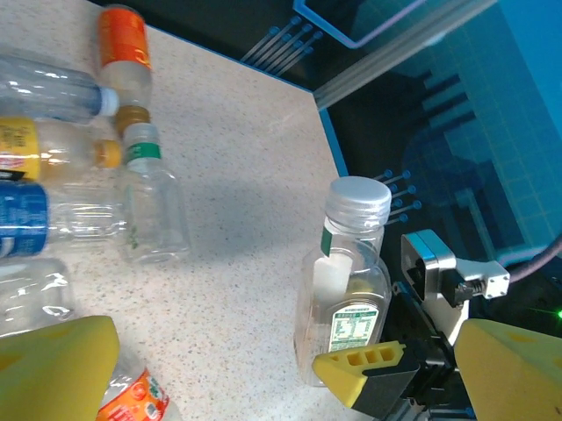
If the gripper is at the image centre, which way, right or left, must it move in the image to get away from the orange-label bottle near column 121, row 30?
right
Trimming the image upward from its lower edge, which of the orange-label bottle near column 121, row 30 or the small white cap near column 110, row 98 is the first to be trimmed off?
the small white cap
